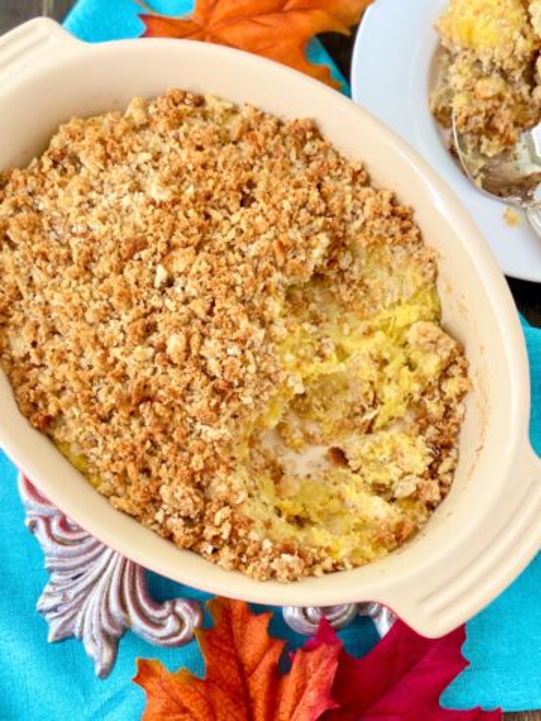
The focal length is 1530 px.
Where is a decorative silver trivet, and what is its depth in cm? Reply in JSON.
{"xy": [125, 595], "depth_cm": 70.0}
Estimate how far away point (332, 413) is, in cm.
69.2
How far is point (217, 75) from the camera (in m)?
0.679
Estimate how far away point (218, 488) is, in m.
0.643
